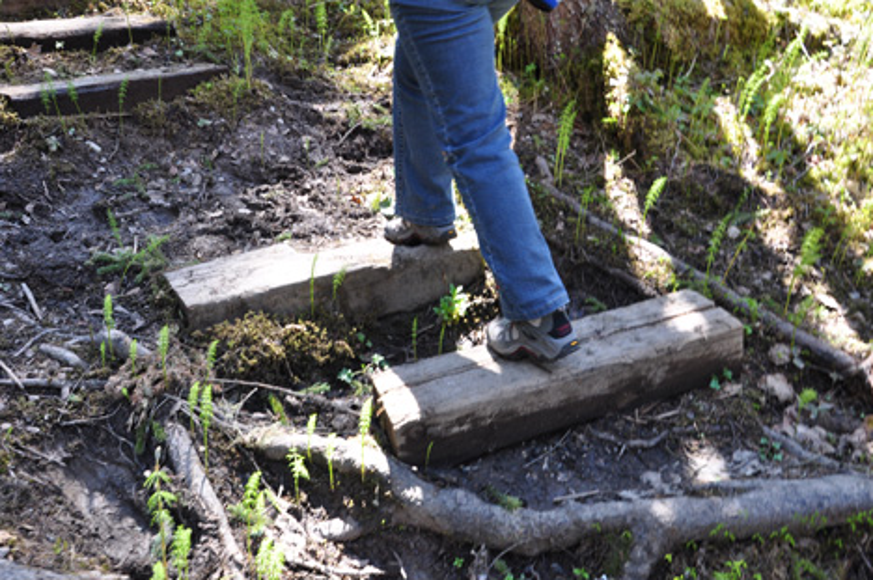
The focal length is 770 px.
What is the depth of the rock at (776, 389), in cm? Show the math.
Endpoints: (761, 376), (793, 399)
Actual size ≈ 17.6 cm
Size in pixels = √((793 − 761)² + (399 − 376)²) = 39 px
Distance from the camera = focal length × actual size / size in pixels = 770 × 17.6 / 39 = 347.5 cm
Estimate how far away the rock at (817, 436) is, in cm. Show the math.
Endpoints: (794, 427), (835, 449)
Actual size ≈ 20.0 cm
Size in pixels = √((835 − 794)² + (449 − 427)²) = 47 px
Distance from the camera = focal length × actual size / size in pixels = 770 × 20.0 / 47 = 327.7 cm
